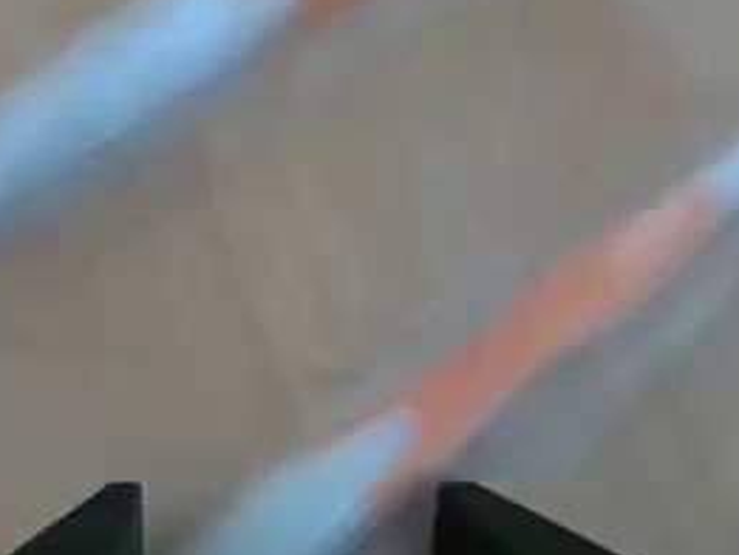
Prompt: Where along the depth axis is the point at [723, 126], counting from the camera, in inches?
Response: It's roughly 5.1 inches from the lens.

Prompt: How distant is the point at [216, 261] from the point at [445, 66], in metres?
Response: approx 0.041 metres

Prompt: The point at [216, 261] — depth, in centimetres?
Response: About 11.5 centimetres from the camera.

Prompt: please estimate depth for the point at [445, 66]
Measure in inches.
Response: Roughly 5.0 inches.

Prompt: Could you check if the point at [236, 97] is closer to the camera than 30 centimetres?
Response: Yes

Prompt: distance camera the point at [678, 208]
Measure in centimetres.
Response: Approximately 12.6 centimetres.

